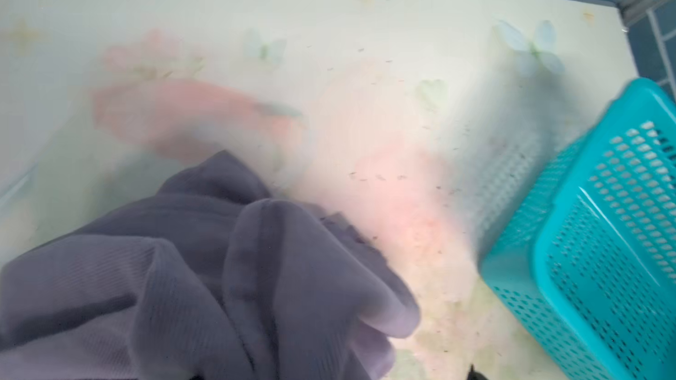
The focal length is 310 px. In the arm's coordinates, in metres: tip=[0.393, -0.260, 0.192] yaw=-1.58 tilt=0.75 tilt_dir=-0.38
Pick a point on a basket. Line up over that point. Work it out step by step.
Basket: at (571, 243)
Where the gripper would land: (271, 307)
Error right in the picture ≈ 0.353 m
Error up in the picture ≈ 0.059 m
Picture right, in the arm's axes = (cos(yaw), sin(yaw)) = (cos(-1.58), sin(-1.58)) = (-0.009, -1.000)
Picture up, in the arm's axes = (-sin(yaw), cos(yaw)) = (1.000, -0.009)
Move = error right * picture right + error up * picture up = 0.353 * (-0.009, -1.000) + 0.059 * (1.000, -0.009) = (0.056, -0.354) m
New position = tip + move = (0.393, -0.260) + (0.056, -0.354) = (0.449, -0.614) m
Distance to move = sqrt(0.056^2 + (-0.354)^2) = 0.358 m
Lined up to begin with (within 0.02 m)? 0.358 >= 0.02, so no
